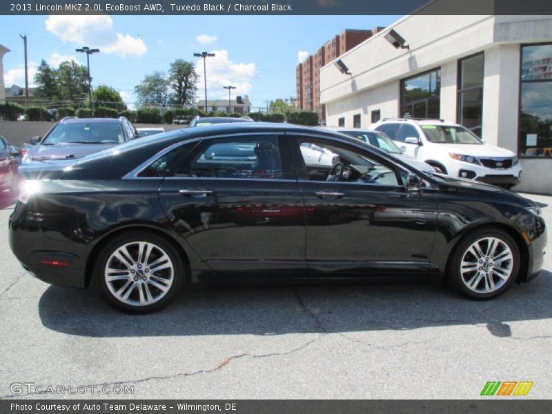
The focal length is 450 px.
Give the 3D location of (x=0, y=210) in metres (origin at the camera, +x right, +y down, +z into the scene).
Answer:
(-5.49, 0.06, 9.05)

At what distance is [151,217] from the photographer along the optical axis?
3781mm

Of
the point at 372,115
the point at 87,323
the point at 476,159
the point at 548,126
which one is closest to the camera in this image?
the point at 87,323

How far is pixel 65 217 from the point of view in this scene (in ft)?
12.3

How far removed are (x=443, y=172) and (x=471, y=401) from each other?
323 inches

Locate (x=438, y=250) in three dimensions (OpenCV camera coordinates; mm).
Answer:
(1495, 403, 4184)

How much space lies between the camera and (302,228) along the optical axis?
3.98m

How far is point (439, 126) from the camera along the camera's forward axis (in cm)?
1135

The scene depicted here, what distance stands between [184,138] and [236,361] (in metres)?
1.99

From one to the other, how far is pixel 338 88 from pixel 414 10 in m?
9.23

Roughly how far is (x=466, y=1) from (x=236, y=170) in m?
12.6

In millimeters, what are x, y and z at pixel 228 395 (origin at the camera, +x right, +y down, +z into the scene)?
(-292, 1168, 2812)

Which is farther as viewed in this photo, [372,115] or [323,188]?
[372,115]

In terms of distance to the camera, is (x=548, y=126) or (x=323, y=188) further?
(x=548, y=126)

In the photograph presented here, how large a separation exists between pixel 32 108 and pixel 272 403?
35.4 meters

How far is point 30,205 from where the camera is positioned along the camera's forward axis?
377 cm

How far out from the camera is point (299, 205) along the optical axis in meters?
3.98

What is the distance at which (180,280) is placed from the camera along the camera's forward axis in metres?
3.92

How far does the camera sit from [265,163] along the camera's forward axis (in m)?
4.13

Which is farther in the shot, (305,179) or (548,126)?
(548,126)

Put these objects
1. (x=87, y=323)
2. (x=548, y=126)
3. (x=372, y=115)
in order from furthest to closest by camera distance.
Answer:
(x=372, y=115) > (x=548, y=126) > (x=87, y=323)

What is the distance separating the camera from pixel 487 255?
14.0 feet

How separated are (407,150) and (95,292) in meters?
8.92
